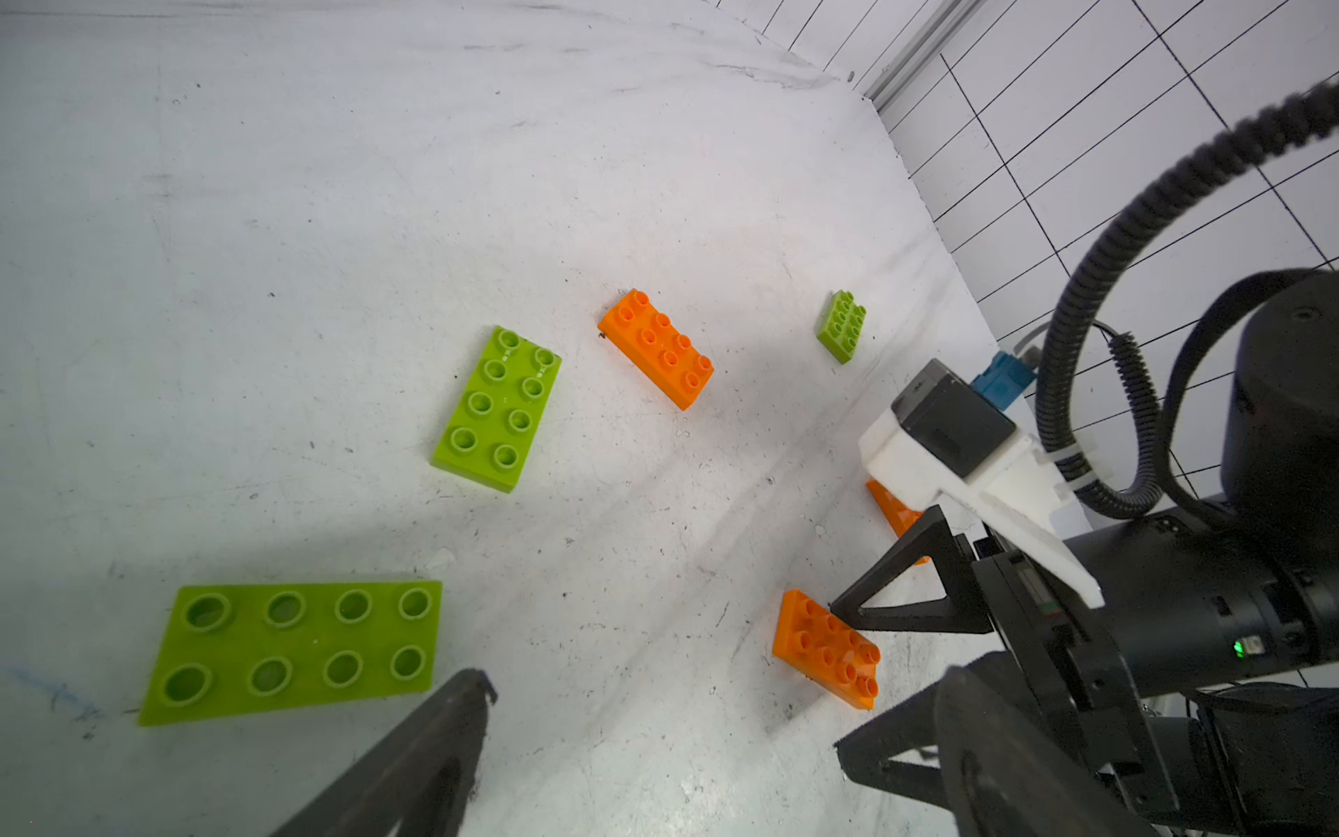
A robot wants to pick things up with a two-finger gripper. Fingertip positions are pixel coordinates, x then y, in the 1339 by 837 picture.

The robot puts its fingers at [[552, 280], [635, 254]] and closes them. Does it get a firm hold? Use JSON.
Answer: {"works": false, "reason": "misses"}

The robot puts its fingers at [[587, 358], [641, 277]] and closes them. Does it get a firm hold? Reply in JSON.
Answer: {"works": true}

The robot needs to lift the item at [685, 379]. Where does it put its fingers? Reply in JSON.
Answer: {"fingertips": [[633, 380], [676, 325]]}

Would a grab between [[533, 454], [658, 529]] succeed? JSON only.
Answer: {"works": false, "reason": "misses"}

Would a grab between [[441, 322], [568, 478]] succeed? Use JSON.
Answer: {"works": true}

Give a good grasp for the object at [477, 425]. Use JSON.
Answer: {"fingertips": [[437, 377], [561, 435]]}

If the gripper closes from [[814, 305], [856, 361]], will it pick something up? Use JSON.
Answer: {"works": true}

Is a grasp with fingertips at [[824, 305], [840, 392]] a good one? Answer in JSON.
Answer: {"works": false, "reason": "slips"}

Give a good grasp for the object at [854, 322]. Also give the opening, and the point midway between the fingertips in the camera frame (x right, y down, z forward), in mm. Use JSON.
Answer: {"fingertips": [[817, 301], [861, 347]], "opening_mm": 53, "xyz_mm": [122, -73, 388]}

